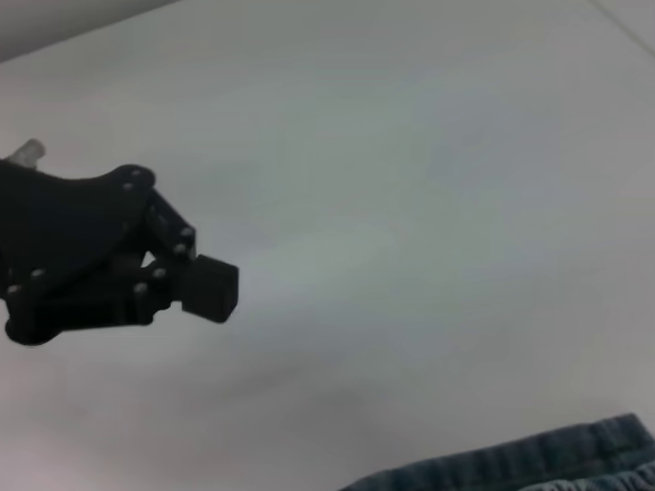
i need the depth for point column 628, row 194 40.2cm
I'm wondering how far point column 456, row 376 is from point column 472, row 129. 18.1cm
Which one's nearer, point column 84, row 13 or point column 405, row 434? Point column 405, row 434
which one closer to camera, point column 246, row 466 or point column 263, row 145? Point column 246, row 466
